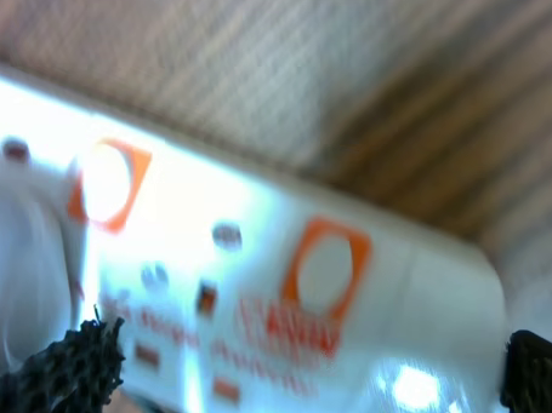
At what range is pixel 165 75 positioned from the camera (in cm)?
11.0

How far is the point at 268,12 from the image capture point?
0.10 m

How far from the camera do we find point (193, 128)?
112 mm

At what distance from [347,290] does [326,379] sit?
0.072ft

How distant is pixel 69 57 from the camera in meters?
0.12

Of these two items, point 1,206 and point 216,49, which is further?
point 216,49

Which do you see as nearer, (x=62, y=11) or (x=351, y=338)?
(x=351, y=338)

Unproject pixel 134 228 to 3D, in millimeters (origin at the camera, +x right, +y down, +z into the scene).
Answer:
(-32, 5, 94)

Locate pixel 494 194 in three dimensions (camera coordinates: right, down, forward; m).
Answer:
(0.056, -0.003, 0.096)

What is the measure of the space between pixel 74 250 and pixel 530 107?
0.378 ft

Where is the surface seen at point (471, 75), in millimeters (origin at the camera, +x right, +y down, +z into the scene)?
(47, -32, 90)

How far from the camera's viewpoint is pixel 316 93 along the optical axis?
0.10 metres

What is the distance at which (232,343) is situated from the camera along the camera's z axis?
0.09 metres

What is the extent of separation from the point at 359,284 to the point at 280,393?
3.3 cm

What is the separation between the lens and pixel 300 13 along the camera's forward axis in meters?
0.10

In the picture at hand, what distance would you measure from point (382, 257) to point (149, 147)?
0.06 meters

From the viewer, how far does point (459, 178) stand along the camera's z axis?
9.7cm

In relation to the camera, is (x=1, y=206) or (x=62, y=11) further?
(x=62, y=11)

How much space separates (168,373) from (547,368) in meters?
0.09

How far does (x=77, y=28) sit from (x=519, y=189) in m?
0.13

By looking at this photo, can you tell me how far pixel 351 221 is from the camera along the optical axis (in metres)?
0.08
